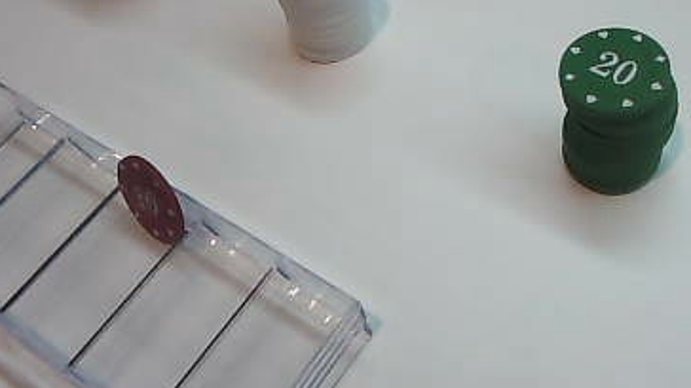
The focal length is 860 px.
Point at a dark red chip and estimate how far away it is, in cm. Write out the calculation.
Position in the image: (150, 198)
Endpoints: (123, 157), (179, 241)
Size in the image = sqrt((179 - 123)**2 + (241 - 157)**2) = 101 px
Physical size ~ 3.9 cm
Distance = focal length * physical size / size in the image = 860 * 3.9 / 101 = 33.2 cm
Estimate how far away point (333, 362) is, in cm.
31.2
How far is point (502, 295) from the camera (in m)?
0.318
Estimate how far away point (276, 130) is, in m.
0.378
